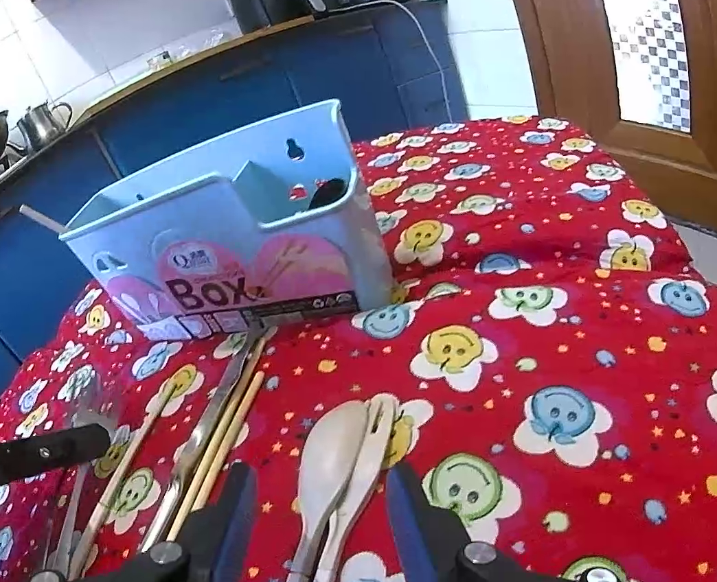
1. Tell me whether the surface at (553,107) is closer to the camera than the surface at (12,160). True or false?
false
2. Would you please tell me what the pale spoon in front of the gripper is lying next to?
The pale spoon is lying right next to a pale fork of a similar colour.
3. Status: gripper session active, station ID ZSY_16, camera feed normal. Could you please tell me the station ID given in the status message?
The station ID is ZSY_16.
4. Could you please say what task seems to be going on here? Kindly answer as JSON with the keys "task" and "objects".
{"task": "picking up or sorting utensils, possibly into the holder", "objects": ["spoon", "fork", "chopsticks", "utensil holder"]}
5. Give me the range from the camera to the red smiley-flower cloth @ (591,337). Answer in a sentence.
It's 17.3 centimeters away.
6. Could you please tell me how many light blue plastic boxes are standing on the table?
There is one light blue plastic box on the table.
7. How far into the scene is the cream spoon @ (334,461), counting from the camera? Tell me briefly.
15.2 centimeters from the camera.
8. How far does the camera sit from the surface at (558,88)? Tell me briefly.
121.8 centimeters, roughly.
